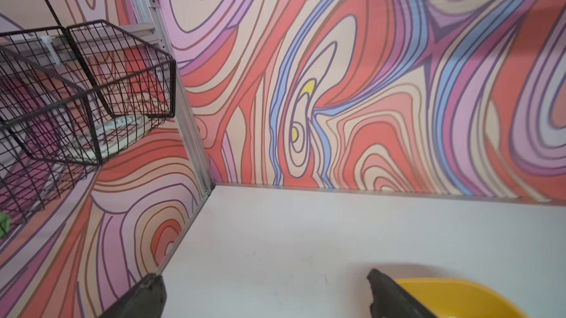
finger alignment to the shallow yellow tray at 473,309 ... right: 28.3 centimetres, down: 20.9 centimetres
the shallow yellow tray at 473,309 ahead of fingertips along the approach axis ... 11.4 centimetres
